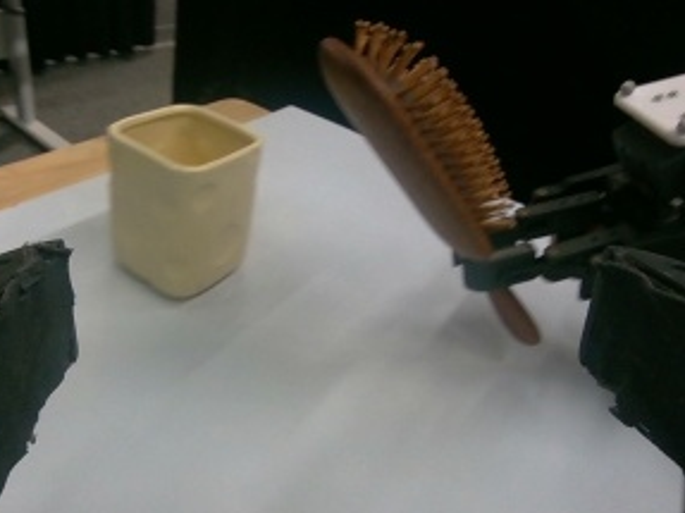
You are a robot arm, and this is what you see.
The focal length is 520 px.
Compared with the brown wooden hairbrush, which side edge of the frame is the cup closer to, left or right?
left
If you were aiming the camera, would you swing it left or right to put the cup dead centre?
left
